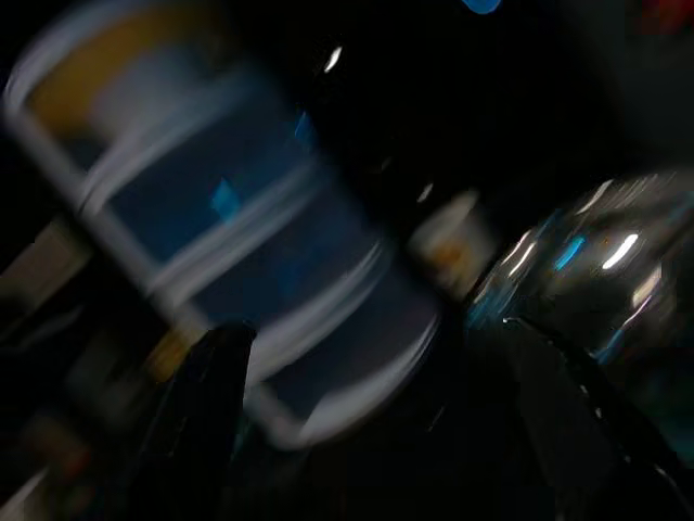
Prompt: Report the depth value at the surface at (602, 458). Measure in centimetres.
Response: Maybe 7.0 centimetres.

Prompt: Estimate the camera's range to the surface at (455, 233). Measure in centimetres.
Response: About 48.3 centimetres.

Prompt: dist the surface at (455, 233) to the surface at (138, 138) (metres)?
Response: Looks like 0.334 metres.

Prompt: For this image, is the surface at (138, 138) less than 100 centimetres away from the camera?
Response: yes

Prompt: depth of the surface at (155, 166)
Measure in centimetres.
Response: Roughly 41.9 centimetres.

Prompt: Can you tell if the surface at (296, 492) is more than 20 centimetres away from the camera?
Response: yes

